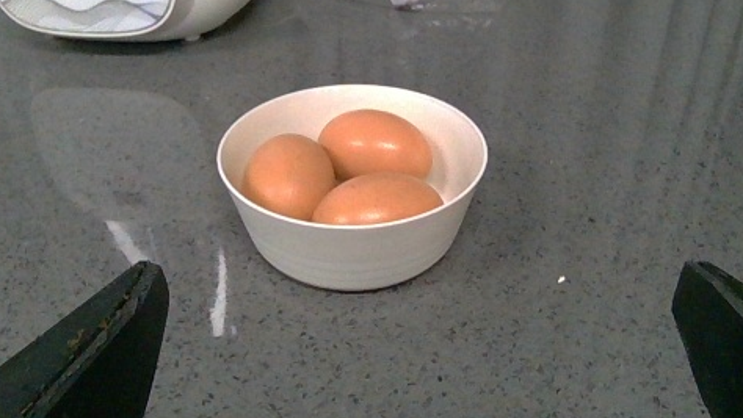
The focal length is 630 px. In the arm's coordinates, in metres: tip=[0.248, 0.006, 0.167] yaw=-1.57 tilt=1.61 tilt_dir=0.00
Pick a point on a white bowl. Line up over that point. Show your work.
White bowl: pixel (350, 249)
Spot straight below the gripper: below the picture
Error right in the picture ≈ -0.014 m
Error up in the picture ≈ 0.113 m
Picture right, in the arm's axes = (cos(yaw), sin(yaw)) = (cos(-1.57), sin(-1.57)) = (0.001, -1.000)
Picture up, in the arm's axes = (-sin(yaw), cos(yaw)) = (1.000, 0.001)
Move = error right · picture right + error up · picture up = -0.014 · (0.001, -1.000) + 0.113 · (1.000, 0.001) = (0.113, 0.014) m
Goal = tip + move = (0.248, 0.006) + (0.113, 0.014) = (0.361, 0.020) m
Length of the move = √(0.113² + 0.014²) = 0.114 m
Lined up before the move (within 0.02 m)? 0.114 ≥ 0.02, so no
